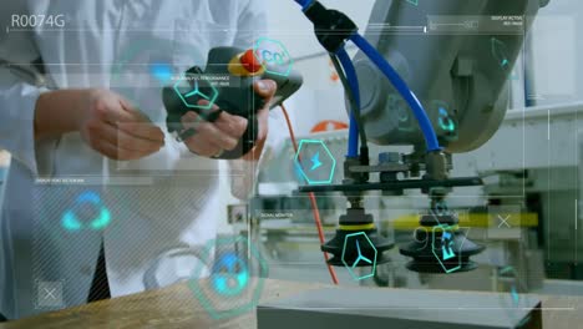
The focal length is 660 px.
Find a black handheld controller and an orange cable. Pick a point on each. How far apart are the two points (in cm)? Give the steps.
Black handheld controller: pixel (227, 94), depth ~ 84.6 cm
Orange cable: pixel (312, 198), depth ~ 90.9 cm
Offset across the image ~ 17.8 cm
Depth offset = 90.9 - 84.6 = 6.3 cm
Total distance = sqrt(offset across the image**2 + depth offset**2) = sqrt(17.8**2 + 6.3**2) = 18.9 cm
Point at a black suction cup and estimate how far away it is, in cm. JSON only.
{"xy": [440, 247], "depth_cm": 79.4}
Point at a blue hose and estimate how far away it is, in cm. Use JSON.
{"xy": [401, 90], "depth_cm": 75.3}
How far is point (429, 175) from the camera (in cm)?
75.0
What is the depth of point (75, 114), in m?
0.86
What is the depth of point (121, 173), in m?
0.87
